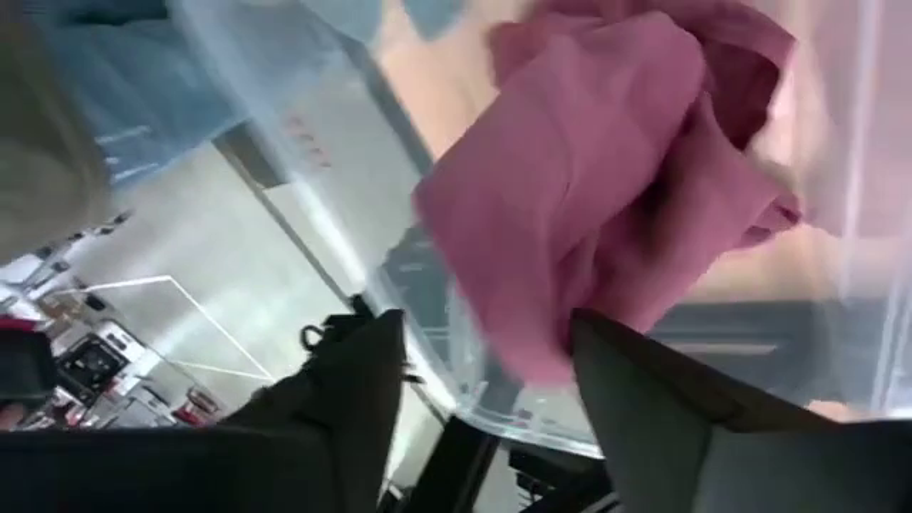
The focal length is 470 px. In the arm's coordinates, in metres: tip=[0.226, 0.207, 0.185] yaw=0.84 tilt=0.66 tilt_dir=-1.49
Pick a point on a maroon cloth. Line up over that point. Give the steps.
Maroon cloth: pixel (613, 185)
Going straight down, the gripper lands at: (536, 265)
Offset right in the picture: about 0.010 m
Offset up in the picture: about 0.004 m
Picture right, in the arm's axes = (cos(yaw), sin(yaw)) = (cos(0.84), sin(0.84)) = (0.667, 0.745)
Picture up, in the arm's axes = (-sin(yaw), cos(yaw)) = (-0.745, 0.667)
Move = offset right * picture right + offset up * picture up = 0.010 * (0.667, 0.745) + 0.004 * (-0.745, 0.667) = (0.004, 0.010) m
Target = tip + move = (0.226, 0.207) + (0.004, 0.010) = (0.230, 0.217) m
Length of the move = sqrt(0.004^2 + 0.010^2) = 0.011 m
Lined up to begin with (within 0.02 m)? 0.011 < 0.02, so yes
